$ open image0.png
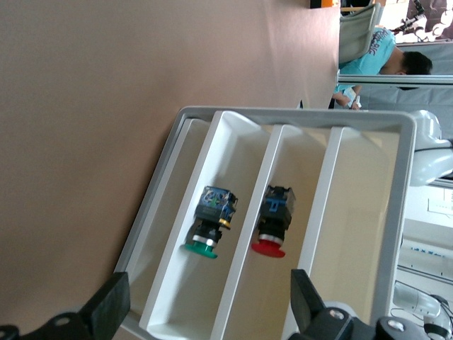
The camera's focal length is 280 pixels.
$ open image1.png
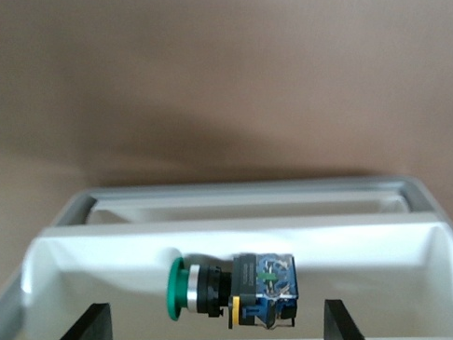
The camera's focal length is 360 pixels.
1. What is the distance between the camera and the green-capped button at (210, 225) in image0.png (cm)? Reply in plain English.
That's 31.0 centimeters.
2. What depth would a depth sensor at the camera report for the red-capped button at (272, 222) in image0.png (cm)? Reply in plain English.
That's 30.7 centimeters.
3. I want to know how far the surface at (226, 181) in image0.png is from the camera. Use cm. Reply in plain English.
It's 35.8 centimeters away.
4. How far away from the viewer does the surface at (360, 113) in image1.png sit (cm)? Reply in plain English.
26.4 centimeters or so.
